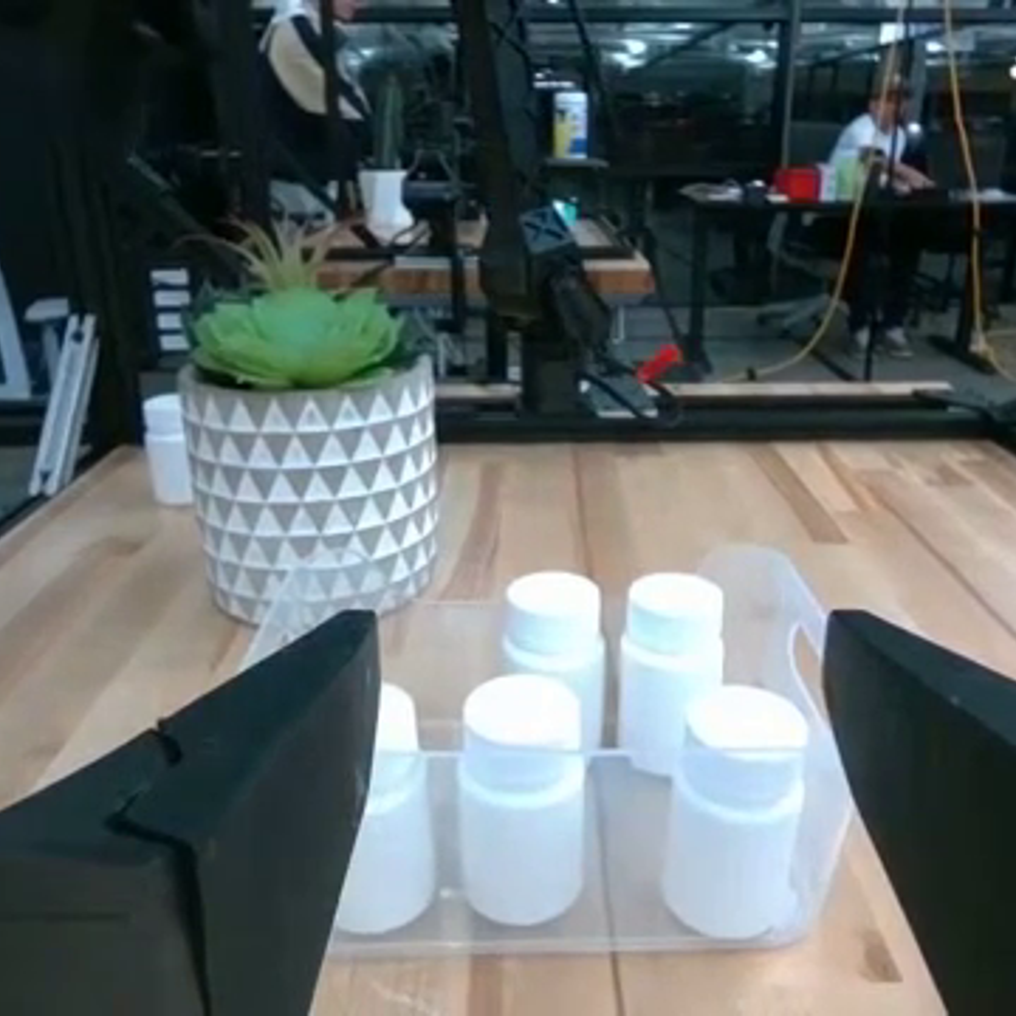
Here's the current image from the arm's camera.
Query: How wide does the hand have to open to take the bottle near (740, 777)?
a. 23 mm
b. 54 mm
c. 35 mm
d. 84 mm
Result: c. 35 mm
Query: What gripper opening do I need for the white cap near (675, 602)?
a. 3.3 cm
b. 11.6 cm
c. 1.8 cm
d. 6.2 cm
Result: a. 3.3 cm
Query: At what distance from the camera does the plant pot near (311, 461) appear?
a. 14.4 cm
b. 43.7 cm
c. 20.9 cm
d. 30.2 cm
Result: b. 43.7 cm
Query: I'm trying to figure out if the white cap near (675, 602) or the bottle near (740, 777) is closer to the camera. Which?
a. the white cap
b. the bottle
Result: b. the bottle
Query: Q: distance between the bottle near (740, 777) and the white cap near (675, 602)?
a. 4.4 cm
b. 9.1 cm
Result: b. 9.1 cm
